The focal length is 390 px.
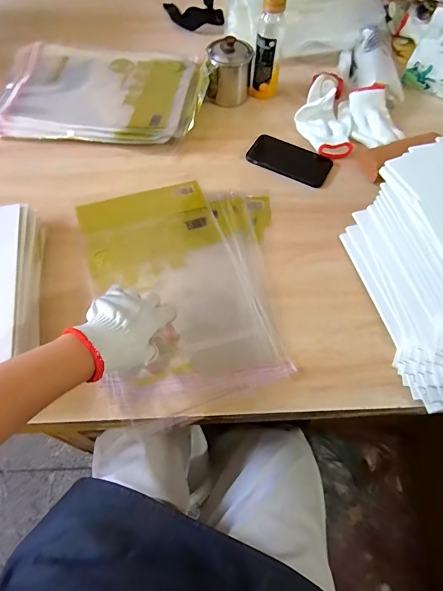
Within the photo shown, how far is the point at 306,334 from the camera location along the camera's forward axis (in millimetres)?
551

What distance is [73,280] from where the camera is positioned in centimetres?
58.2

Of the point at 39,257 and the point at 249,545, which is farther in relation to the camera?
the point at 39,257

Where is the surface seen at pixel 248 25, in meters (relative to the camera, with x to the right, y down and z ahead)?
(0.057, -0.565, 0.815)

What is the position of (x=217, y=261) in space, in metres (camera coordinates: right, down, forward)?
(-0.007, -0.052, 0.610)

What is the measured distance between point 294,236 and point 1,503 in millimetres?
1129

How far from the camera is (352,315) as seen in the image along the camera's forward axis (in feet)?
1.85

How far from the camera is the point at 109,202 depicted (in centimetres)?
66.5

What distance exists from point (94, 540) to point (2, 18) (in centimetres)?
109.3

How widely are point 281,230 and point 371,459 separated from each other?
87.9 cm

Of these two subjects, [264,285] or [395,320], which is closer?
[395,320]

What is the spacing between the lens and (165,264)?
0.61 meters

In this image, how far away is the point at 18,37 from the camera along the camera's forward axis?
89.2 centimetres

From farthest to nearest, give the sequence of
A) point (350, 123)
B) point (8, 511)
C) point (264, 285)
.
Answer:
point (8, 511)
point (350, 123)
point (264, 285)

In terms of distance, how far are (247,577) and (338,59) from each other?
943 mm

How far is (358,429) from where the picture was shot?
44.44 inches

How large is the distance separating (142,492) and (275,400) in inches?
8.72

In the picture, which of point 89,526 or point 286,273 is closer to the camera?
point 89,526

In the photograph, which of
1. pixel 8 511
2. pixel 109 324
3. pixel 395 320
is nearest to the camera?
pixel 109 324

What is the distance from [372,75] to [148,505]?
858 mm

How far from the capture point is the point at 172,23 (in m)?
0.94

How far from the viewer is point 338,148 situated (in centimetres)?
70.3

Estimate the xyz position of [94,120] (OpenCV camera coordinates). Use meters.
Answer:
(-0.228, -0.314, 0.700)
